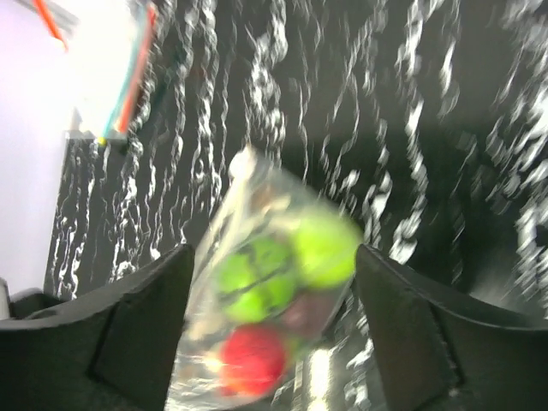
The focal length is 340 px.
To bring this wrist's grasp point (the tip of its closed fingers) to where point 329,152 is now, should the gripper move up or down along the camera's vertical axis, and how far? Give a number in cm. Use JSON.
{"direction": "up", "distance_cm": 9.2}

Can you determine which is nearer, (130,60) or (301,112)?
(301,112)

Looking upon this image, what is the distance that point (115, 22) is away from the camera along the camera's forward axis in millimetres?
650

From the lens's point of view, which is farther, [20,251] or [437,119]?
[20,251]

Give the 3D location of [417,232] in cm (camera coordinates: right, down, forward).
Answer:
(15.5, 2.6, 37.0)

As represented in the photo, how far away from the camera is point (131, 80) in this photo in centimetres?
62.7

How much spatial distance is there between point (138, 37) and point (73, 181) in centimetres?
32.3

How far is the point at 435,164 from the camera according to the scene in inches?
14.64

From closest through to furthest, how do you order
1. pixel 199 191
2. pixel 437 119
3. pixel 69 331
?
pixel 69 331 → pixel 437 119 → pixel 199 191

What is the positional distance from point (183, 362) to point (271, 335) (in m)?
0.080

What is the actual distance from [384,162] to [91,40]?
64.2cm

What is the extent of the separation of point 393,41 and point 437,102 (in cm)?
10.2

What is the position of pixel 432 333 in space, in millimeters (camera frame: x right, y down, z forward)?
(36, 29, 77)

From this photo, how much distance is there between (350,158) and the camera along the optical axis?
42.0cm

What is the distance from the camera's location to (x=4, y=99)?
2.211 ft

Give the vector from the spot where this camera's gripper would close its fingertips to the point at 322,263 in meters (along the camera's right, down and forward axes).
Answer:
(0.045, 0.032, 0.172)

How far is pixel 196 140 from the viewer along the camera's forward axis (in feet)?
1.801

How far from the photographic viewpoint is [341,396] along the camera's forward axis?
382mm

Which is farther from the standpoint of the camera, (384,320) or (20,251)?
(20,251)

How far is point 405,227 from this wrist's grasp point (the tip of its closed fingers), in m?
0.270

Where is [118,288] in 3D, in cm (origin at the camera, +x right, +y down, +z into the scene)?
(-4.5, 2.3, 9.4)

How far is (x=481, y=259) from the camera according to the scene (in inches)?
13.29

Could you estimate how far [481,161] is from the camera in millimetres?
351

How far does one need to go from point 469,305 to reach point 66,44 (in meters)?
0.873

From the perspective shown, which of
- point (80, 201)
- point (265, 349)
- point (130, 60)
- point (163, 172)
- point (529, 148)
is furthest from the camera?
point (80, 201)

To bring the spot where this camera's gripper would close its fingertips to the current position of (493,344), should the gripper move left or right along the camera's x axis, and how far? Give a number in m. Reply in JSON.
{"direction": "right", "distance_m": 0.038}

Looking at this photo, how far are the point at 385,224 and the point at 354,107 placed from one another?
0.156m
